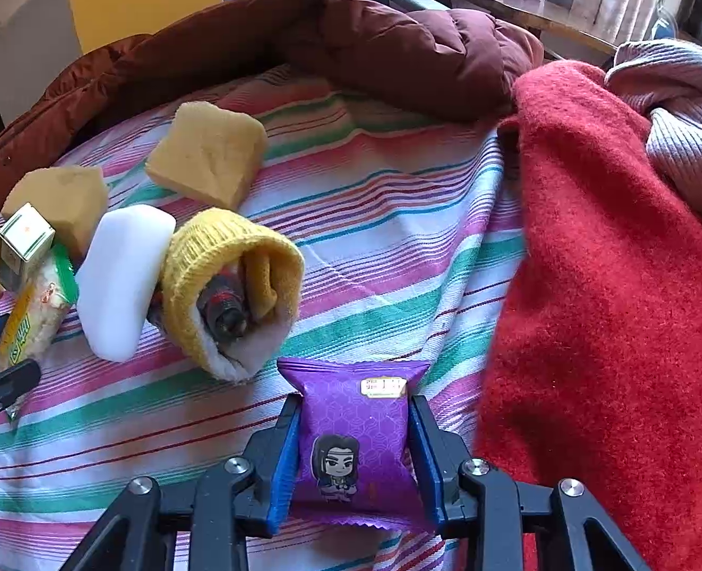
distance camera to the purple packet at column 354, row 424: 9.8 centimeters
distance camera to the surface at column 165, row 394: 13.1 centimeters
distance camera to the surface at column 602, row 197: 11.3 centimeters
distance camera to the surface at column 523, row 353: 10.5 centimeters
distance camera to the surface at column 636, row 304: 9.0 centimeters
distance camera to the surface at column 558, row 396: 9.1 centimeters
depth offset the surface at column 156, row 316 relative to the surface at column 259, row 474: 3.6 centimeters
